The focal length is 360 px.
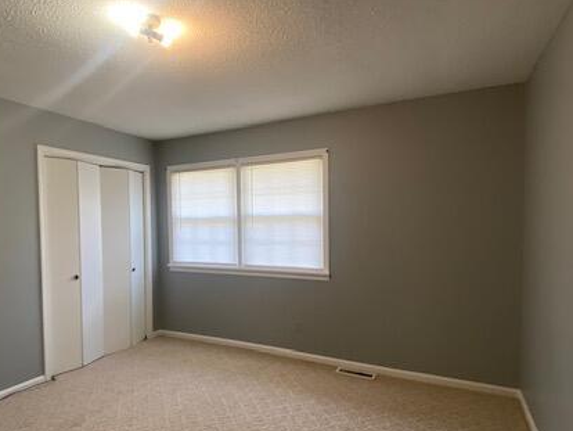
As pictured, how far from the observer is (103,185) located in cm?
393

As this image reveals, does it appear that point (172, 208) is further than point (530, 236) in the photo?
Yes

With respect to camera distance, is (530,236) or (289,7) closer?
(289,7)

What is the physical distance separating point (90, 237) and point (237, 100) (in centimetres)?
211

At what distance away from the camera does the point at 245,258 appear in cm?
421

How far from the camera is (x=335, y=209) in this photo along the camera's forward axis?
12.4 feet

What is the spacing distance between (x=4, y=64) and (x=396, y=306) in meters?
3.69

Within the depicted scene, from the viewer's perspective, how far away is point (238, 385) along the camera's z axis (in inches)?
125

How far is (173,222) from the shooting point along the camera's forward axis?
461 centimetres

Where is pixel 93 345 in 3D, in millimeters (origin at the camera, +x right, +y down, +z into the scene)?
(-2103, 1413, 3654)

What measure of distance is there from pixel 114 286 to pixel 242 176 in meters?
1.97

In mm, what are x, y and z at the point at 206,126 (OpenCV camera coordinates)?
(-931, -990, 4128)

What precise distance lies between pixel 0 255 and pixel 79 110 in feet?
4.96

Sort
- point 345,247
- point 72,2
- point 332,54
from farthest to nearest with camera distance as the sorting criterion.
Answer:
point 345,247 → point 332,54 → point 72,2

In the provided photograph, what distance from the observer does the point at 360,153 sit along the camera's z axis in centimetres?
369

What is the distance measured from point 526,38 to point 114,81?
2.77m

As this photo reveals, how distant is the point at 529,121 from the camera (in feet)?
9.92

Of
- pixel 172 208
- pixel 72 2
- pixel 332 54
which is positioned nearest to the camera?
pixel 72 2

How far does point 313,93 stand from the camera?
128 inches

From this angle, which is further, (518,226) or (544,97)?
(518,226)

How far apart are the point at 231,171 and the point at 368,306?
2.13 metres

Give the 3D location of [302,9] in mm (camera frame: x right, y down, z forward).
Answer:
(64, -1060, 1985)

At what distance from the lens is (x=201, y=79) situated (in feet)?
9.29
